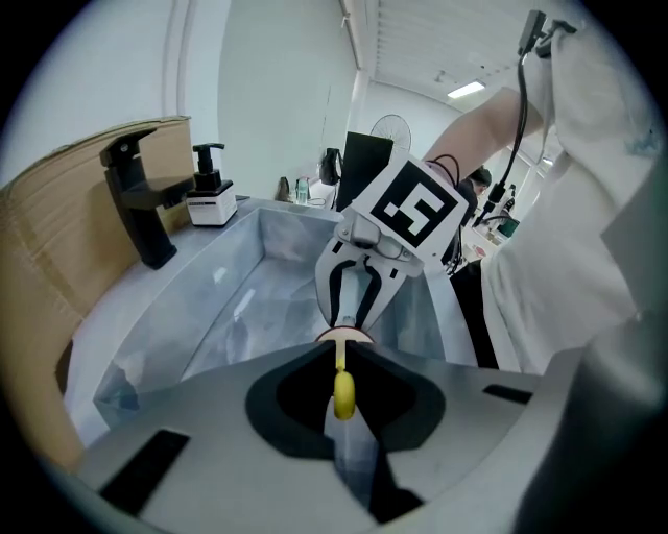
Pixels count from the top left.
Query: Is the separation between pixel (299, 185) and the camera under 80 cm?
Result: No
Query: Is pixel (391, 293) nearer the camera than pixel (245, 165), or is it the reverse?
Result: Pixel (391, 293)
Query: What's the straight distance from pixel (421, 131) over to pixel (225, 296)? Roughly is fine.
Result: 489 cm
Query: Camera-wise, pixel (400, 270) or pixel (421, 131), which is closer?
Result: Pixel (400, 270)
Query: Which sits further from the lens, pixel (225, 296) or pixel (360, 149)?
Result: Pixel (360, 149)
